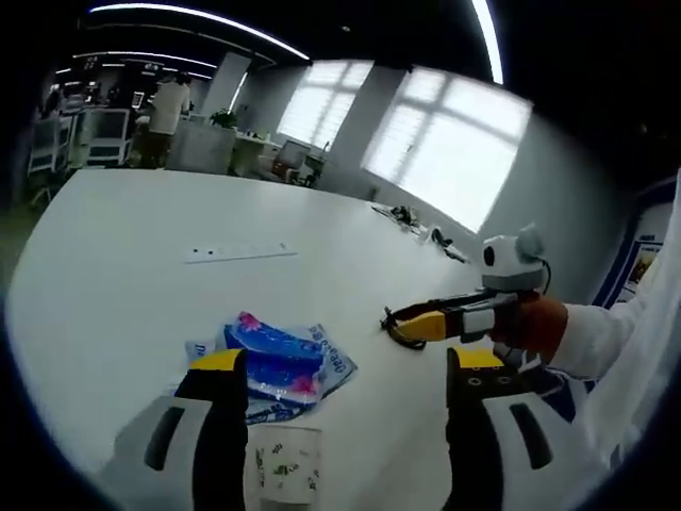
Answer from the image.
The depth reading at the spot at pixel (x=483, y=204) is 202 centimeters.
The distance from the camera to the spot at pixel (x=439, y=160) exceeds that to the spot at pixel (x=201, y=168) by 106 centimeters.
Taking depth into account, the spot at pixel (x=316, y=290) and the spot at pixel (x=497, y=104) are 282 centimeters apart.
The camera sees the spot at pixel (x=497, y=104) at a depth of 171 centimeters.
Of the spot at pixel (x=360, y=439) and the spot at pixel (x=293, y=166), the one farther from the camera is the spot at pixel (x=293, y=166).
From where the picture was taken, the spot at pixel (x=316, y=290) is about 47 centimeters away.
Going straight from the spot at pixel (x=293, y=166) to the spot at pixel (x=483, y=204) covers 245 centimeters.
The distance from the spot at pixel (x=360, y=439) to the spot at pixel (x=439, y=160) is 264 centimeters.
